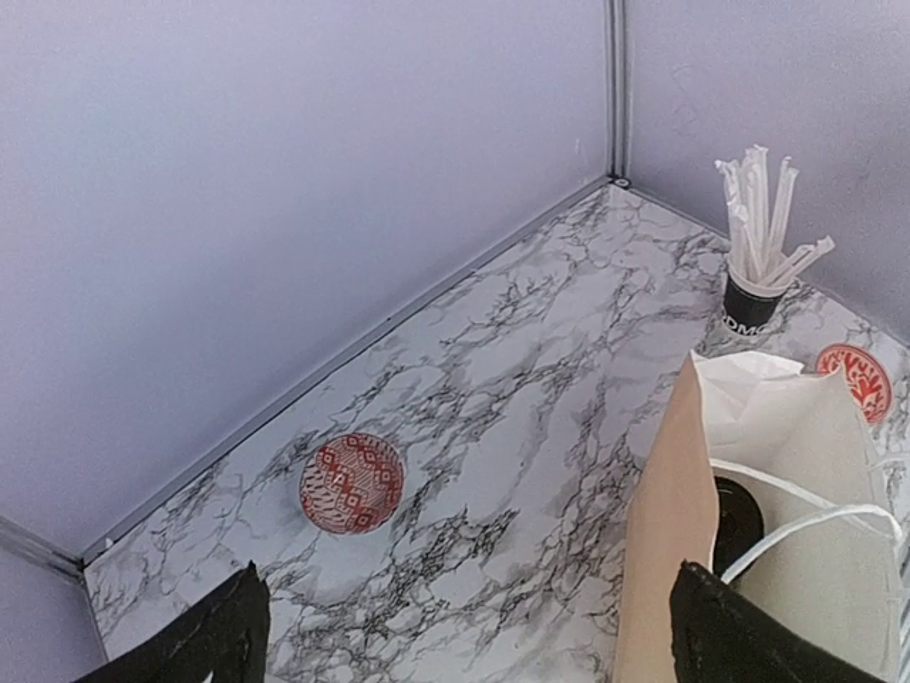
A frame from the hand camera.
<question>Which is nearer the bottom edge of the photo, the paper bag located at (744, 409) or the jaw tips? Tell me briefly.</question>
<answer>The jaw tips are closer to the bottom edge than the paper bag located at (744, 409).</answer>
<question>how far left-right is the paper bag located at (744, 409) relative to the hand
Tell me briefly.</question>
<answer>For the paper bag: 185 millimeters to the right.</answer>
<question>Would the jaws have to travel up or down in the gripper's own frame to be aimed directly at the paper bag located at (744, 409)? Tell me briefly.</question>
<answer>Go down.</answer>
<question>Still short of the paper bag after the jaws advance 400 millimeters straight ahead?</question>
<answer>no</answer>
